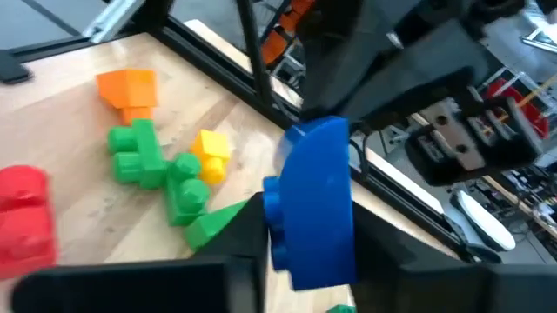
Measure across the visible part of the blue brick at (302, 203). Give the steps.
Actual span: about 2.4 cm
Opposite edges: (264, 206), (352, 201)
Span in the image = sqrt((352 - 264)^2 + (206 - 201)^2) = 88 px
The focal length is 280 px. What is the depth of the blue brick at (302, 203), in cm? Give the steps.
Depth = focal length * actual span / span in the image = 280 * 2.4 / 88 = 7.6 cm
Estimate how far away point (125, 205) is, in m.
0.237
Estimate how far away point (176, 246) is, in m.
0.239
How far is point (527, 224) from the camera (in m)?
2.189
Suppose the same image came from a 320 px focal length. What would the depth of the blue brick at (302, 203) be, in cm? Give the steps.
Depth = focal length * actual span / span in the image = 320 * 2.4 / 88 = 8.7 cm
